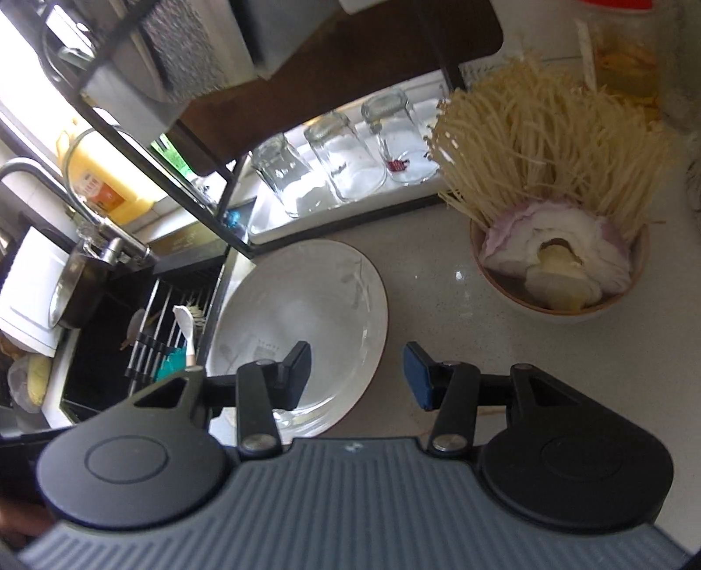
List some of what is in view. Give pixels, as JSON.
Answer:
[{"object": "glasses", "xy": [338, 162]}]

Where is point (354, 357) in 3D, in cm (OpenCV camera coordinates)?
(-0.1, 7.3, 25.9)

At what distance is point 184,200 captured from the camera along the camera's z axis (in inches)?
12.03

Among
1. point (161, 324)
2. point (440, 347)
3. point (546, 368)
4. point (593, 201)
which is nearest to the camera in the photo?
point (593, 201)

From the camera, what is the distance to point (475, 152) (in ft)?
0.580

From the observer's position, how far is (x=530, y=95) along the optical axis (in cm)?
15.3

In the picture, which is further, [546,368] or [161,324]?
[161,324]

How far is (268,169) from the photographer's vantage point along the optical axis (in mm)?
366

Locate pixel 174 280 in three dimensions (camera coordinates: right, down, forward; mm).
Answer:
(-334, 23, 533)

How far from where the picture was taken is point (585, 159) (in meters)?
0.145

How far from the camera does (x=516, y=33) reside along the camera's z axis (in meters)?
0.253

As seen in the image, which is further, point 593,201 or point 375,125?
point 375,125

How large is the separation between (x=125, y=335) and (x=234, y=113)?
82.2 centimetres

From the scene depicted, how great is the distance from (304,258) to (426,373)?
228 millimetres

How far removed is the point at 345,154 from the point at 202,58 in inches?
7.61

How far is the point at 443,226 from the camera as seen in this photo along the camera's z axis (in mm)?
287

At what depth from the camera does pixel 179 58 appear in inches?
7.39

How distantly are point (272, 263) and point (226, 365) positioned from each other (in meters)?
0.112
